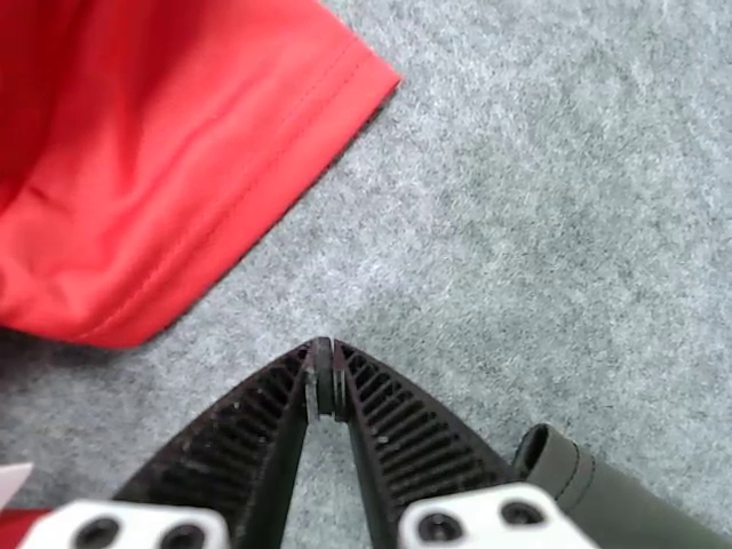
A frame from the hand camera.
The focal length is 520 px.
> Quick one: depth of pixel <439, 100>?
Pixel <439, 100> is at a depth of 16.6 centimeters.
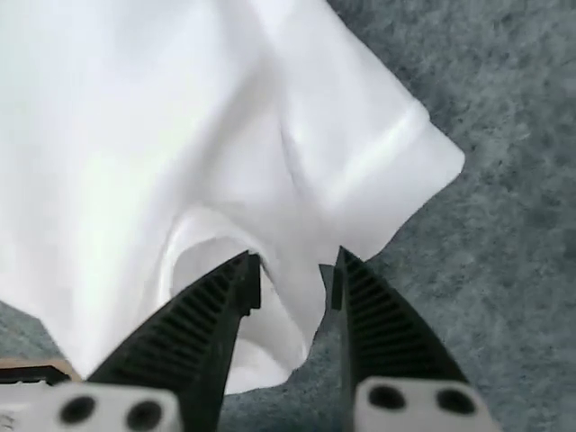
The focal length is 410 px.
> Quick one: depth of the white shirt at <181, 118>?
The white shirt at <181, 118> is at a depth of 13.0 centimeters.
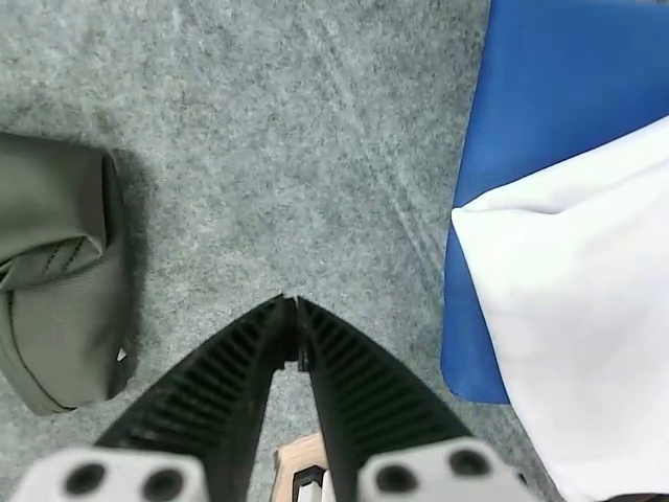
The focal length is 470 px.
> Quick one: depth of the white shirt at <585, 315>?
The white shirt at <585, 315> is at a depth of 15.9 centimeters.
